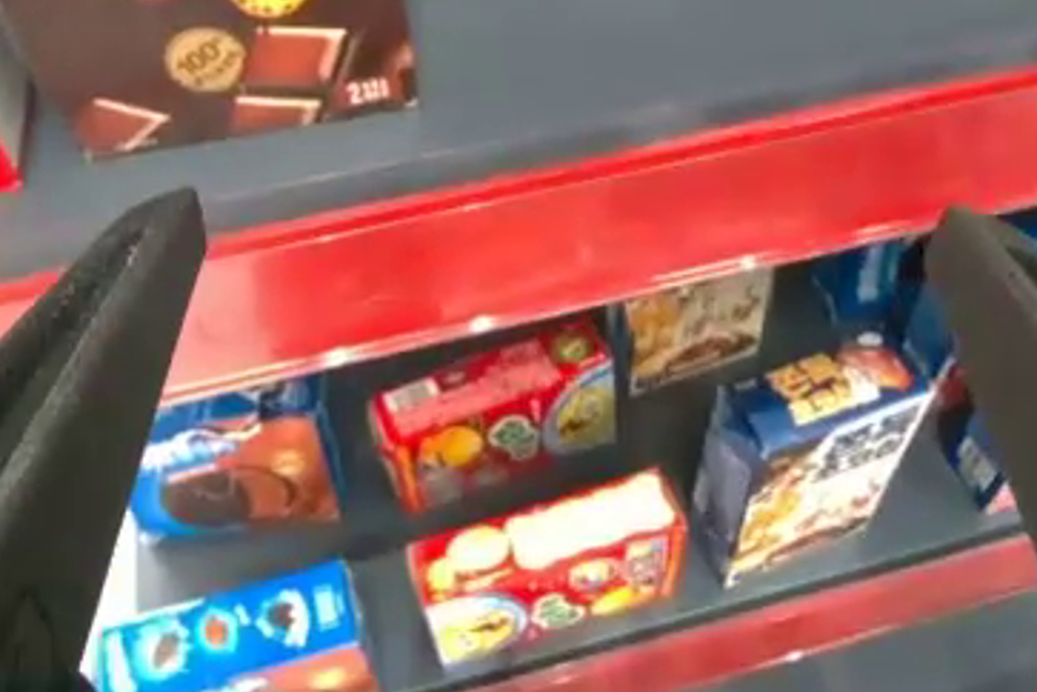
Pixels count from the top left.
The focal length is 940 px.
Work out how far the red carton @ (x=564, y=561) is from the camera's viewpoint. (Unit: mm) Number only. 489
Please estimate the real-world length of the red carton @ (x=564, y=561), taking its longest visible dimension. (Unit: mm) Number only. 146
